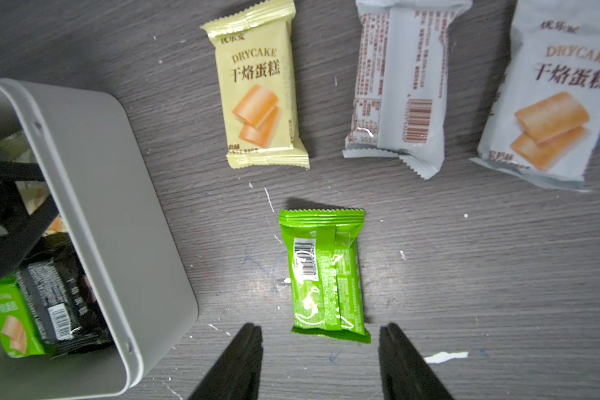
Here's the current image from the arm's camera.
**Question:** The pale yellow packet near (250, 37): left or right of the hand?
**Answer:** The pale yellow packet near (250, 37) is positioned to the gripper's left.

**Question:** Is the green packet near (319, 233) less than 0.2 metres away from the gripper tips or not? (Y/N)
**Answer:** Y

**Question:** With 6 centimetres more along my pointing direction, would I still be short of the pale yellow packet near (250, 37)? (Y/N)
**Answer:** Y

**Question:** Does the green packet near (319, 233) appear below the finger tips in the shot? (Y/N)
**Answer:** N.

